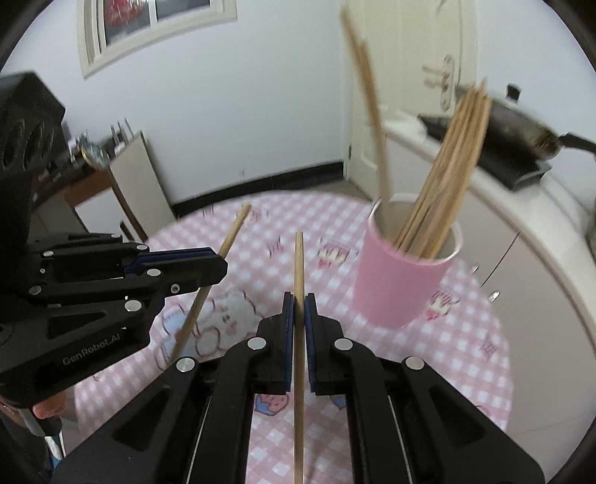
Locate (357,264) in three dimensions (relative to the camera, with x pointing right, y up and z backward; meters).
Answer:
(0.074, -0.026, -0.274)

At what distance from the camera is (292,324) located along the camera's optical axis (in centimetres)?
9.3

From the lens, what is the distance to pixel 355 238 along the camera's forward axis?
1.003 ft

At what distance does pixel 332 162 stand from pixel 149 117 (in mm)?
1372

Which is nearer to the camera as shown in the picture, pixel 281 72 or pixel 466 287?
pixel 466 287

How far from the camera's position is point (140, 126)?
1068 mm

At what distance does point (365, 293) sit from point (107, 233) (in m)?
0.213

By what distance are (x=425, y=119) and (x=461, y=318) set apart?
41.1cm

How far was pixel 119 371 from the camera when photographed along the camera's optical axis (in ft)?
0.587

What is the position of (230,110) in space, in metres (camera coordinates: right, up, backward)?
(-0.416, 0.830, -1.237)

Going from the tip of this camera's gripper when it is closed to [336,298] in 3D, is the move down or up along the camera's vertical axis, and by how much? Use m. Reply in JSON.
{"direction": "down", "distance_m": 0.025}

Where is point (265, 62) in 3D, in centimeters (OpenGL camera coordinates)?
(-19.0, 110.1, -108.3)

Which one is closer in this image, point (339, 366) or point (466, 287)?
point (339, 366)

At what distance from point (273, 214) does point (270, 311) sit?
166 millimetres

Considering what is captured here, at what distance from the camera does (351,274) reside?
26.4 centimetres

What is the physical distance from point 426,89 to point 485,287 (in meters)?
0.894

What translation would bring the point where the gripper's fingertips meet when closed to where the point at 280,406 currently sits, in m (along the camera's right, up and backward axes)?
(-0.015, -0.108, -0.037)

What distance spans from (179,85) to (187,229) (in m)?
1.249

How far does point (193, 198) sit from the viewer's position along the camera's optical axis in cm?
155.1

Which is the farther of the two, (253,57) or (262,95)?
(262,95)

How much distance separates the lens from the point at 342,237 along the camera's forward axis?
12.17 inches

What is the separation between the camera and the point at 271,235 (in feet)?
1.058

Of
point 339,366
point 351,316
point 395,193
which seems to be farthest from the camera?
point 395,193

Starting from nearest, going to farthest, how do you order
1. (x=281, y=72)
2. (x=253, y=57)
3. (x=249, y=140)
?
(x=253, y=57) < (x=281, y=72) < (x=249, y=140)

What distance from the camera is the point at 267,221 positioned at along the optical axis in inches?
13.57

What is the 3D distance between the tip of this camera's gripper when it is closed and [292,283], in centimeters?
13.4

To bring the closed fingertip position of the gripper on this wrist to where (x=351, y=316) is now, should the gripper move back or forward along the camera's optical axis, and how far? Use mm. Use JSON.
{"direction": "forward", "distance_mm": 98}
